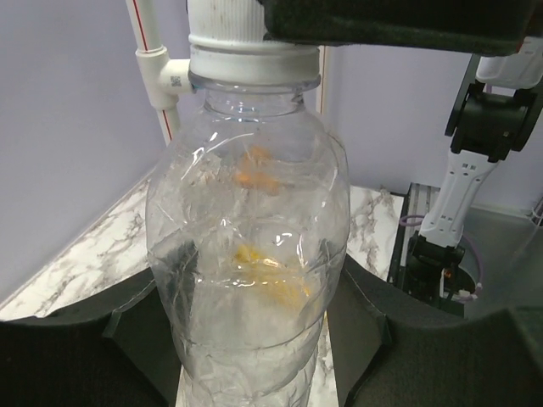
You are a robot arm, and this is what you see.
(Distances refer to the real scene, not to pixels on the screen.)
distance the point at (106, 13) and the point at (397, 308)
Just about 919 mm.
The point at (397, 308) is how far from the camera?
Around 77 mm.
Could you figure out which of the point at (344, 135) and the point at (199, 175) is farther away?
I think the point at (344, 135).
Is the point at (224, 114) in excess of 200 mm from the lens? (Y/N)
N
